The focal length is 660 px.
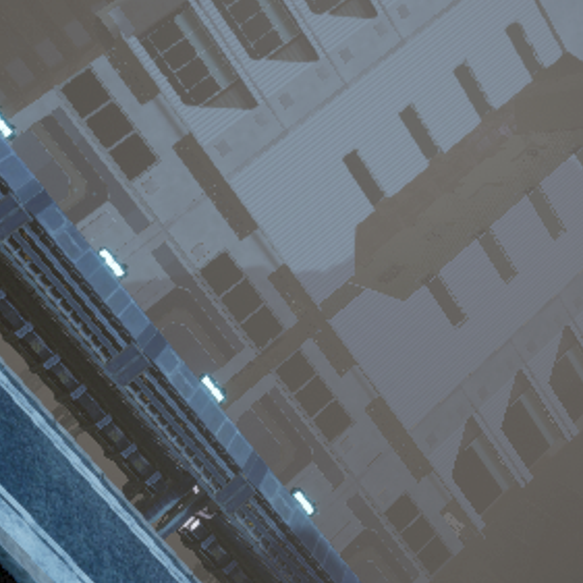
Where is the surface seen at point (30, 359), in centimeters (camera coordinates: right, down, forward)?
(-845, 212, 2128)

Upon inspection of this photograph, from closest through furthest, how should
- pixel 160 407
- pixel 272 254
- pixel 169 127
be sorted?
pixel 160 407 → pixel 169 127 → pixel 272 254

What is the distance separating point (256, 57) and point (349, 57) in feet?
23.9

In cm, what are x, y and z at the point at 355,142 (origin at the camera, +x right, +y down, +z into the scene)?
(488, -1172, 5068)

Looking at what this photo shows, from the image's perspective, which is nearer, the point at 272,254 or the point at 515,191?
the point at 272,254

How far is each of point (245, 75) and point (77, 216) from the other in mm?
15673

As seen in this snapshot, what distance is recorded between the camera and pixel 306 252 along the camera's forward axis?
5076cm

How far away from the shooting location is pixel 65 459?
10.0m

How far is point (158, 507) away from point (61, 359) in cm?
609

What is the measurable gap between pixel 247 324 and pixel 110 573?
137 feet

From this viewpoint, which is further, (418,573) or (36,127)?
(418,573)

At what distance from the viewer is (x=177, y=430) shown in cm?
2247

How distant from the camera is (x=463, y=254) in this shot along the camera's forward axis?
182ft

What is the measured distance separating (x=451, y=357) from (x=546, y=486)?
19.4 meters

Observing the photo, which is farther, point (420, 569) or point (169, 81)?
point (420, 569)

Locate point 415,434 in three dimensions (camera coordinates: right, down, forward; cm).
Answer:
(1009, 1146, 5665)

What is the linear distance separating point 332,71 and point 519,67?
16.9m

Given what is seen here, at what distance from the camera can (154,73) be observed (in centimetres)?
4465

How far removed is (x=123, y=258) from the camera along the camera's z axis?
4591 cm

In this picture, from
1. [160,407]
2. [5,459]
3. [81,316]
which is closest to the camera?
[5,459]

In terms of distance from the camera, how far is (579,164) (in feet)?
191

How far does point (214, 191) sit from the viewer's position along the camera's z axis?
50.5m

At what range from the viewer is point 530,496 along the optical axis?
66527 mm
